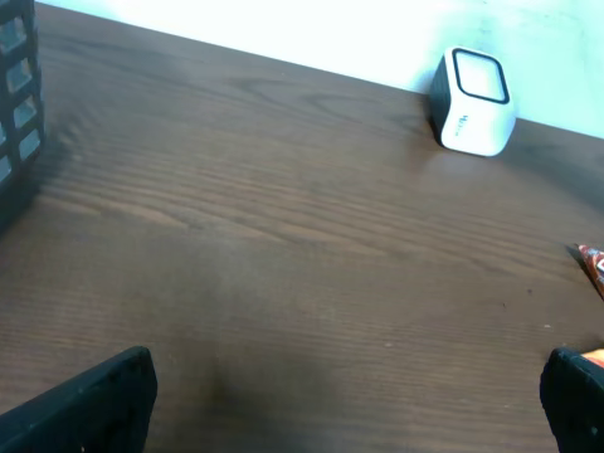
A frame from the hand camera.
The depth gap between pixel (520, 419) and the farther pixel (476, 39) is 30.1 centimeters.
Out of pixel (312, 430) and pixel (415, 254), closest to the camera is pixel (312, 430).
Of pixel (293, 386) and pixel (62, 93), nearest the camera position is pixel (293, 386).
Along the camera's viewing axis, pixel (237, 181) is 36.5 centimeters out.
